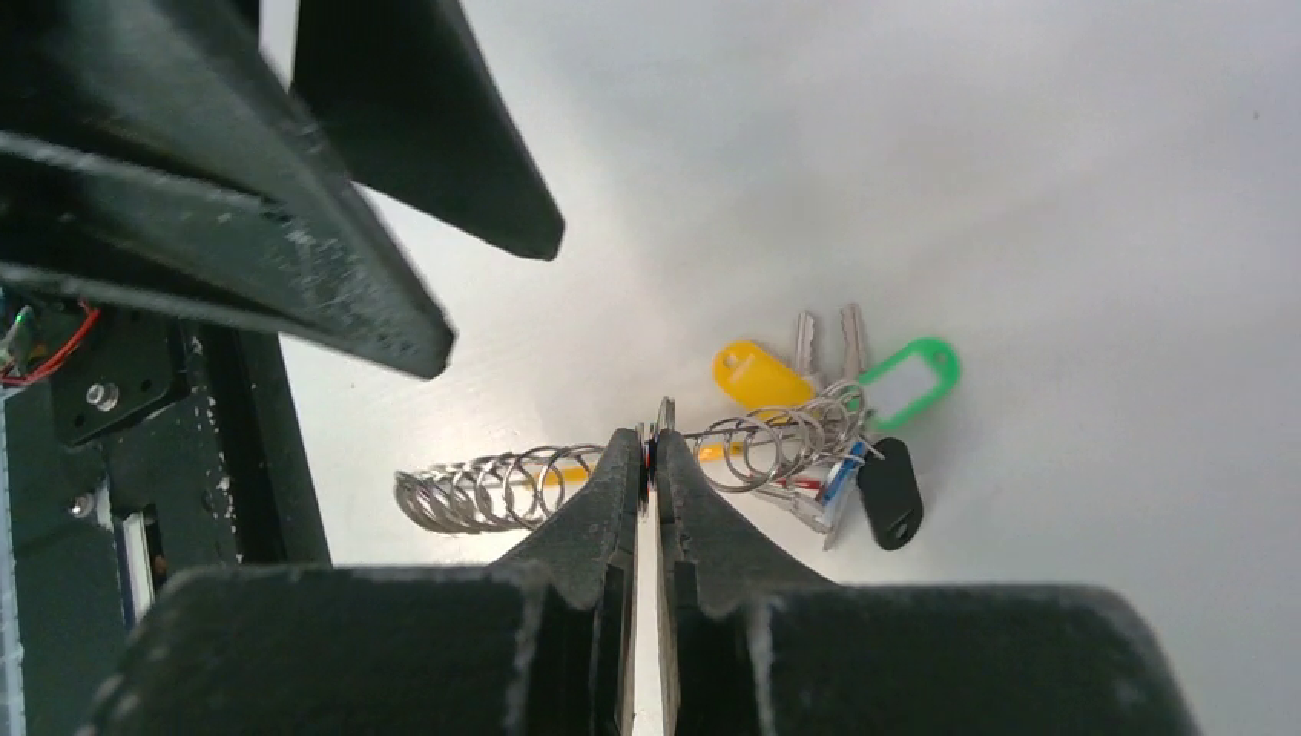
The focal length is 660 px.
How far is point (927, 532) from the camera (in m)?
0.237
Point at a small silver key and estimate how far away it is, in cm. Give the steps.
Location: (852, 315)
Edges: (852, 302), (855, 379)
Apparent span = sqrt((855 - 852)**2 + (379 - 302)**2) = 77 px
Actual span ~ 3.1 cm
Distance from the camera = focal length * actual span / apparent span = 660 * 3.1 / 77 = 26.6 cm
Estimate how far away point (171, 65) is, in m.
0.097
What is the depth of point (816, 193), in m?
0.279
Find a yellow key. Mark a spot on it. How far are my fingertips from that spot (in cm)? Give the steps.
Where the fingertips would meet: pixel (647, 444), depth ~ 14.9 cm
Yellow key: pixel (757, 379), depth ~ 25.3 cm
Forward = object depth - fingertip depth = 25.3 - 14.9 = 10.4 cm
Right of the fingertips ~ 4.0 cm
Down from the fingertips ~ -1.3 cm
Distance = sqrt(forward**2 + right**2 + down**2) = sqrt(10.4**2 + 4.0**2 + (-1.3)**2) = 11.2 cm
